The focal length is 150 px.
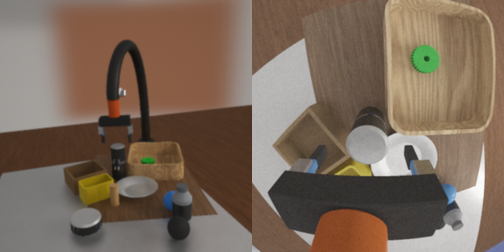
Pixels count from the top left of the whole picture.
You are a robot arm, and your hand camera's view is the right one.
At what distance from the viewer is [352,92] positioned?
0.292 m

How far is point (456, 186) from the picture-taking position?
1.224ft

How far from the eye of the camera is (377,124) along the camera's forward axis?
7.57 inches

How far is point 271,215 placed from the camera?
165.3 cm

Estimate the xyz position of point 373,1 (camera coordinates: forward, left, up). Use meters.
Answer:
(0.236, 0.009, 0.251)

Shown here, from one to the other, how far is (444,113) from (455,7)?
220mm

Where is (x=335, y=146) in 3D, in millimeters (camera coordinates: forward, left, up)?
(323, 93, -44)

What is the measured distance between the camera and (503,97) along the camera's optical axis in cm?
119.4

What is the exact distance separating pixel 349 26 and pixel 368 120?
0.201m

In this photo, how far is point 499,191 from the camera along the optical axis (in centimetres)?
159.4

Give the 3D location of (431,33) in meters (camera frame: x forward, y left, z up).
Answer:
(0.256, -0.107, 0.185)

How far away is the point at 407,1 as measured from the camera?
0.201 m

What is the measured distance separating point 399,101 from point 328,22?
219 mm

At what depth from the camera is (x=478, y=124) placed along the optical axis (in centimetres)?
26.9

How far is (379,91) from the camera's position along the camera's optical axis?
11.55 inches

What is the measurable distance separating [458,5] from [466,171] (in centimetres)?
39.2

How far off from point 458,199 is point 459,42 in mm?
429
